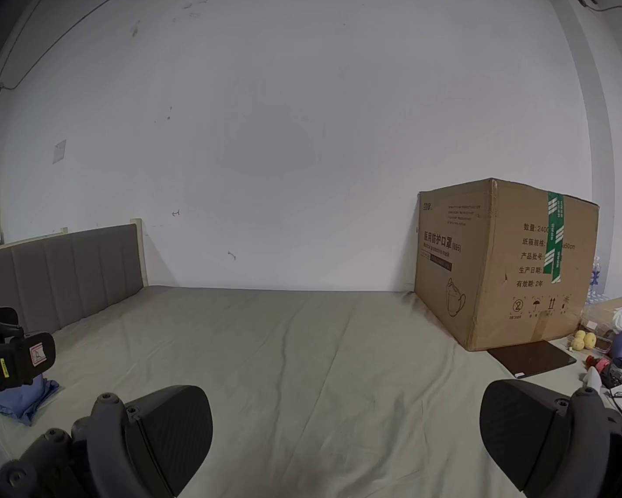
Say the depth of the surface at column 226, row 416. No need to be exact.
0.39 metres

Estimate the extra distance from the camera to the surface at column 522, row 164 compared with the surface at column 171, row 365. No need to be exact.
0.45 metres

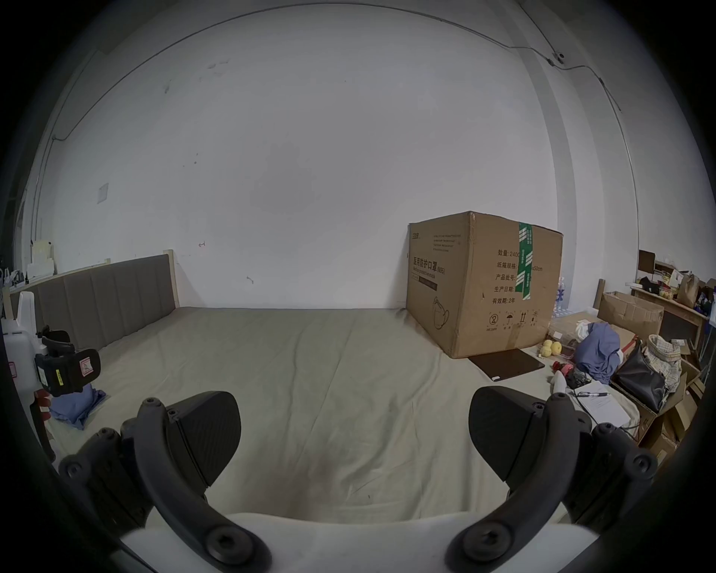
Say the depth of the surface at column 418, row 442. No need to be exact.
0.34 metres

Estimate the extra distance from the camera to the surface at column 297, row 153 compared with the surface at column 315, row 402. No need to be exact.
0.55 metres

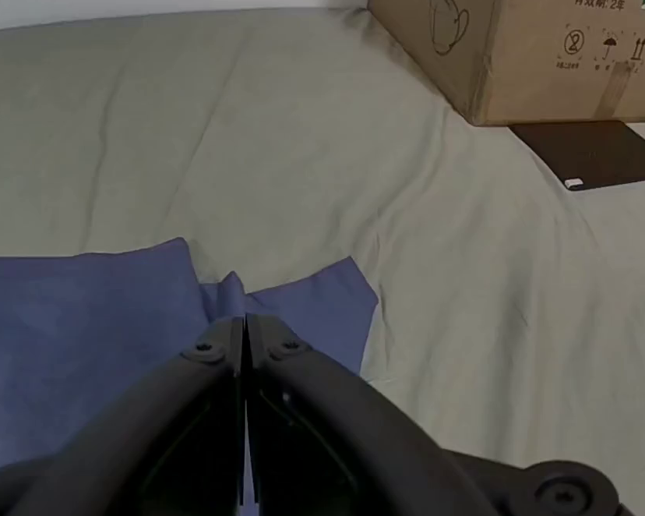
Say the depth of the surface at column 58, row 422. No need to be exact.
0.28 metres

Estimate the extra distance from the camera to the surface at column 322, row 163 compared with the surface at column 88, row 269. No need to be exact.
0.15 metres

